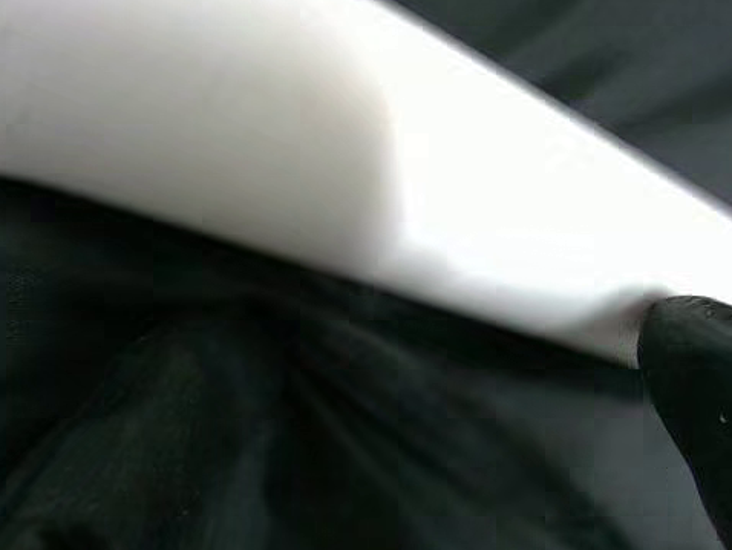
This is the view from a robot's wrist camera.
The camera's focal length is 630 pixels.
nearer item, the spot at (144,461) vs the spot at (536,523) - the spot at (144,461)
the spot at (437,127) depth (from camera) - 2.7in
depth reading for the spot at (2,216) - 3.0in
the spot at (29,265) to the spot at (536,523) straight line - 3.2in
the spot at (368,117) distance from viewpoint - 2.6in
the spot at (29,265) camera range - 3.0in
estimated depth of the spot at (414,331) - 3.7in
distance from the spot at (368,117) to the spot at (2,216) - 1.8in
